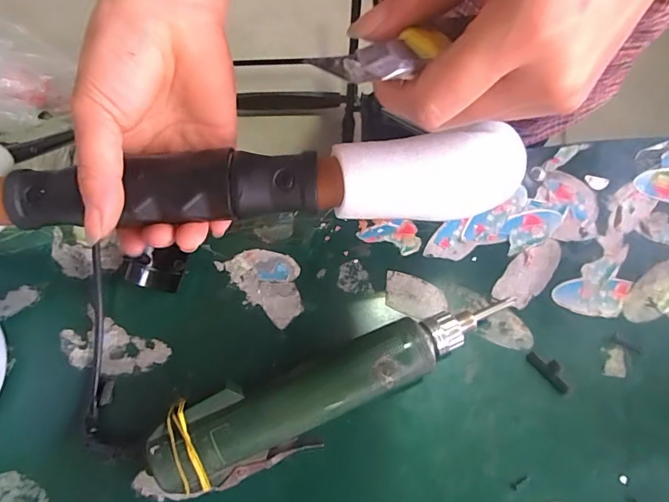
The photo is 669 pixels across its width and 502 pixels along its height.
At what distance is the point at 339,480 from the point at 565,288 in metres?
0.205

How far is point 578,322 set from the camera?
32.7cm

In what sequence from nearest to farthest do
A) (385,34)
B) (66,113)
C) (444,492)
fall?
(385,34), (444,492), (66,113)

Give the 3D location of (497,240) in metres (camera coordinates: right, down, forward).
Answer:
(0.119, -0.007, 0.341)

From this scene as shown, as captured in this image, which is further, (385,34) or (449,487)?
(449,487)

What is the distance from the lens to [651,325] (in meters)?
0.325

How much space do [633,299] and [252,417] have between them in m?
0.274

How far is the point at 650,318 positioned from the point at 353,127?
2.358 feet

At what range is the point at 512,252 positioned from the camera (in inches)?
13.27

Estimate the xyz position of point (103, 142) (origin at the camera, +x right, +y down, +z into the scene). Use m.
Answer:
(-0.107, -0.050, 0.206)

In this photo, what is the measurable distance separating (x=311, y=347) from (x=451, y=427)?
10.7 cm

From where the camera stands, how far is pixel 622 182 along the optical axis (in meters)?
0.355

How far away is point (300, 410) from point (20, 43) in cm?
129.8

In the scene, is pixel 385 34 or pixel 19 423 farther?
pixel 19 423

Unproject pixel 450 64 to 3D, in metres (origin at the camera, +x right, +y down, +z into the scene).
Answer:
(0.042, -0.068, 0.173)

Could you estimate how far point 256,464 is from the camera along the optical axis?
10.81 inches

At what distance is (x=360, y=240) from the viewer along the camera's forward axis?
0.340 m

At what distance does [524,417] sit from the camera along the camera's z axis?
30.8cm

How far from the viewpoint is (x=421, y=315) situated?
0.326 meters

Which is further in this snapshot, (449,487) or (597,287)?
(597,287)

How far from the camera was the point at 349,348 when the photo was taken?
11.39 inches

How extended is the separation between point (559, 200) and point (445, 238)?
3.53 inches

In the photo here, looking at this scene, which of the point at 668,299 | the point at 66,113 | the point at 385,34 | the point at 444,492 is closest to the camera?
the point at 385,34
